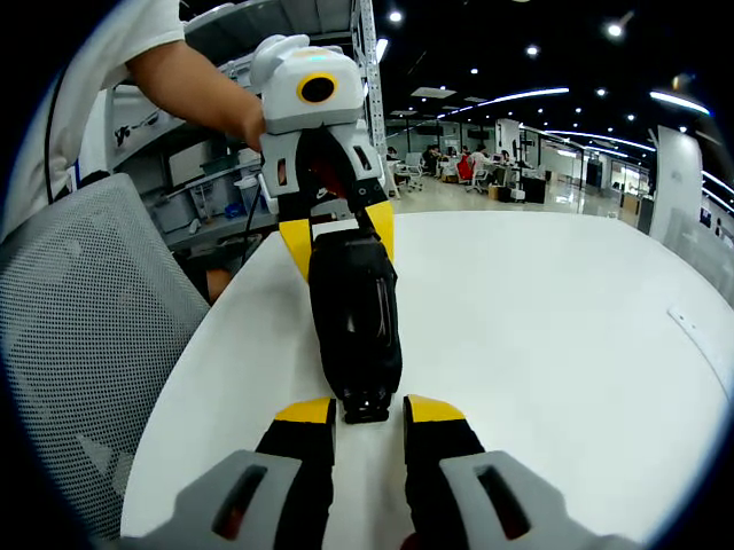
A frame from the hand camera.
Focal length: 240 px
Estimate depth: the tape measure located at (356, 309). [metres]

0.117 m.

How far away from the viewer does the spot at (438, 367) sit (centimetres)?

15.2 cm.

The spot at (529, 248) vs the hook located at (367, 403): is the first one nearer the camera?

Nope.

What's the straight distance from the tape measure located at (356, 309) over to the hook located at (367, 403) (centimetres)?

5.0 cm.

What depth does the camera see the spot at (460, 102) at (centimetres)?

456.5 cm.

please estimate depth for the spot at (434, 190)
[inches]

186.2 in.

